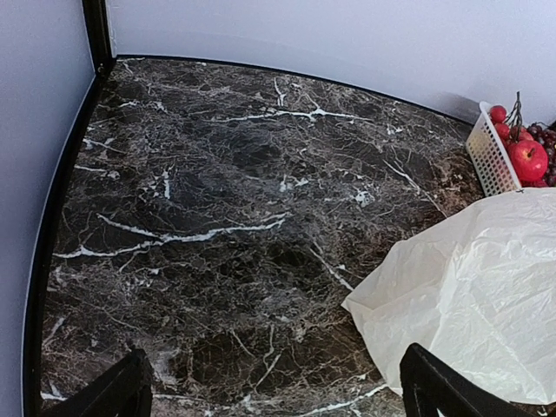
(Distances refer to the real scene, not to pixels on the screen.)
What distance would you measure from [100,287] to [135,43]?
0.41 m

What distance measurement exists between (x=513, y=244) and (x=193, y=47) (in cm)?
55.1

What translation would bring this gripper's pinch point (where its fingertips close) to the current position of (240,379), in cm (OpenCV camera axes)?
(-3.4, 12.1, 18.2)

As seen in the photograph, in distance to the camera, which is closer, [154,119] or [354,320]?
[354,320]

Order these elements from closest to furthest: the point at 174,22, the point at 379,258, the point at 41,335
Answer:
1. the point at 41,335
2. the point at 379,258
3. the point at 174,22

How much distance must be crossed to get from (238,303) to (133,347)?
0.404 ft

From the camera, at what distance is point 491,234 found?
0.793 ft

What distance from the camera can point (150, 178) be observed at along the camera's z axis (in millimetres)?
347

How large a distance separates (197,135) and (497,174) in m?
0.53

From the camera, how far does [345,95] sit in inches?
20.04

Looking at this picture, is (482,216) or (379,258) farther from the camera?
(379,258)

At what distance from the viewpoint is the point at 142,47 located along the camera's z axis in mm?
445

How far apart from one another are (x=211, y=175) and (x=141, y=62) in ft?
0.84

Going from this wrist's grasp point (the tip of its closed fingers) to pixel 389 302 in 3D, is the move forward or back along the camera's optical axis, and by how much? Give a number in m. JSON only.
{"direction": "forward", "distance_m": 0.179}

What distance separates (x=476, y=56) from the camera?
45.6cm

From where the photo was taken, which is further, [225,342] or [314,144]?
[314,144]

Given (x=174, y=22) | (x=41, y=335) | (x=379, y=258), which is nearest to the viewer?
(x=41, y=335)

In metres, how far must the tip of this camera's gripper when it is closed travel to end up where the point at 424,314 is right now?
0.21

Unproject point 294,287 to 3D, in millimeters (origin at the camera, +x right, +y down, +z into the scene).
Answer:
(28, 88, 333)

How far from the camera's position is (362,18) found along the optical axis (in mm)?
416

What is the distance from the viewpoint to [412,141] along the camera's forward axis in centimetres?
50.3

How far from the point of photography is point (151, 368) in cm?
25.6

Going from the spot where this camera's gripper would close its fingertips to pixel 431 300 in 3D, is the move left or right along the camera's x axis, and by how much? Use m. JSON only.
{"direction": "right", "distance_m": 0.146}

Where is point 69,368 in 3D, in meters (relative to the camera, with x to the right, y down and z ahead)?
(-0.210, 0.165, 0.230)

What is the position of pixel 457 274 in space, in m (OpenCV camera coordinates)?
(0.179, 0.061, 0.243)

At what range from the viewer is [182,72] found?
43.8 cm

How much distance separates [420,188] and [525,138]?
0.853 ft
